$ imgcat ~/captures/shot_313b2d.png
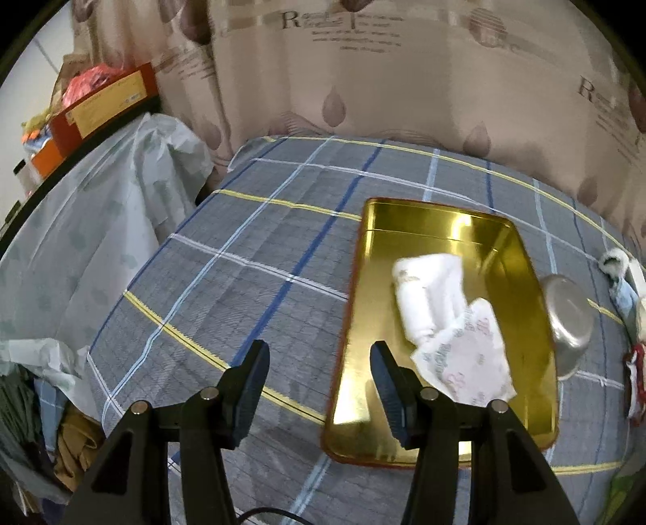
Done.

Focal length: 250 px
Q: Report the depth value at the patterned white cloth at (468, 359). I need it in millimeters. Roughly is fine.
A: 145
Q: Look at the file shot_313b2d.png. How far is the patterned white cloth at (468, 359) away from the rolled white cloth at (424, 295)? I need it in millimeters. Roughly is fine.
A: 65
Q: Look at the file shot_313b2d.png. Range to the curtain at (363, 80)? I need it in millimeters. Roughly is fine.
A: 341
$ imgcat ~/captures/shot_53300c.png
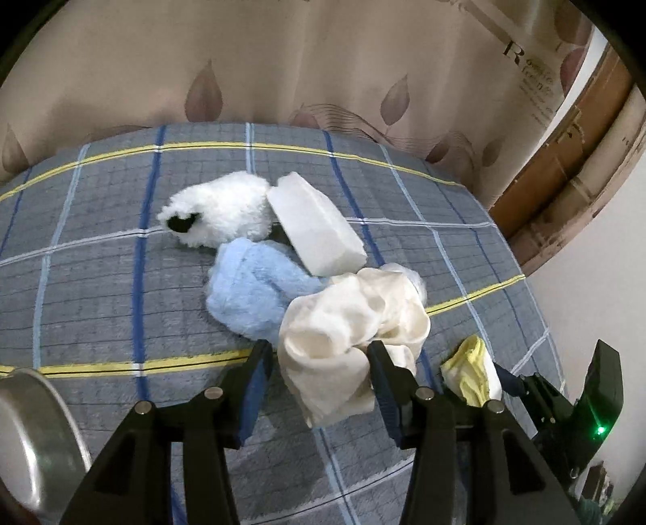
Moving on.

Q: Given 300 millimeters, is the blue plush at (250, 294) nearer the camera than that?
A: Yes
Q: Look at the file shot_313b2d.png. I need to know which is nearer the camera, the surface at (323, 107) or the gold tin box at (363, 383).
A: gold tin box at (363, 383)
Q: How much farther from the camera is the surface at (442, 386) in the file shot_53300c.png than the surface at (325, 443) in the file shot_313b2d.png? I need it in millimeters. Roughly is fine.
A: 61
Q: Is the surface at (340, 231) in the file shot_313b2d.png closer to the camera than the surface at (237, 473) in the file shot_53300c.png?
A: No
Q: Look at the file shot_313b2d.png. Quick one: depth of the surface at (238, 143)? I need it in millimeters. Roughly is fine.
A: 472
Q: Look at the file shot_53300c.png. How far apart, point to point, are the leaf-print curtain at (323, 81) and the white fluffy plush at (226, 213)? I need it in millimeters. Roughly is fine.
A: 235
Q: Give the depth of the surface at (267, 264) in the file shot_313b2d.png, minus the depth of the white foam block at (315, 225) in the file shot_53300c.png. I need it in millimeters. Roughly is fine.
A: 118
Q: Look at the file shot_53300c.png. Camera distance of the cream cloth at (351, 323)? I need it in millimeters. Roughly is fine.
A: 113
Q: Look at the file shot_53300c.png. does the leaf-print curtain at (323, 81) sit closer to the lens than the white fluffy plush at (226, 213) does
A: No
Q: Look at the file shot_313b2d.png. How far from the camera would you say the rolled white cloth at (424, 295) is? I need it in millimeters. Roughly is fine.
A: 189
